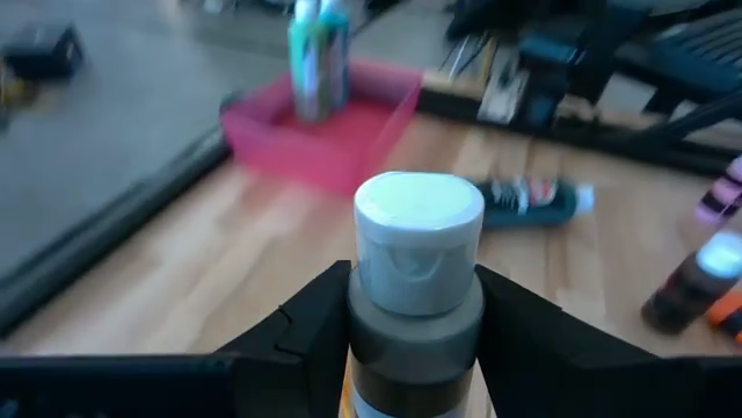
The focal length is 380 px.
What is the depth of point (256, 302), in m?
0.327
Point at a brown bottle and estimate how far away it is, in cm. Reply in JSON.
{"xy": [704, 276], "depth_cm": 28.0}
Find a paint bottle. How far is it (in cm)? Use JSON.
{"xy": [415, 296], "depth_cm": 7.8}
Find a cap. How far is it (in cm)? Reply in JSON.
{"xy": [720, 253], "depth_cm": 27.1}
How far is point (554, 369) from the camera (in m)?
0.061
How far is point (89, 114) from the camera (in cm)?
215.3
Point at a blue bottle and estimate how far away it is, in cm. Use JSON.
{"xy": [339, 30], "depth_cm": 51.8}
